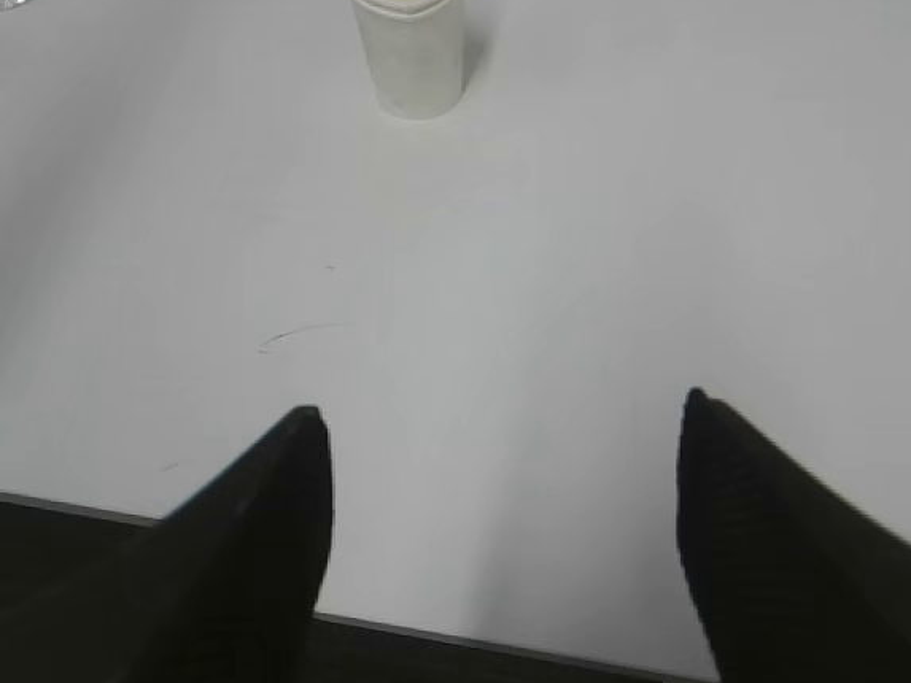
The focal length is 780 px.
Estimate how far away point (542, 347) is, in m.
0.380
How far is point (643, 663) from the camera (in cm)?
30.1
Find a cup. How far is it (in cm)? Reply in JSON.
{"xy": [406, 26], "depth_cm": 41.3}
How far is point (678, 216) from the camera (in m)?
0.427
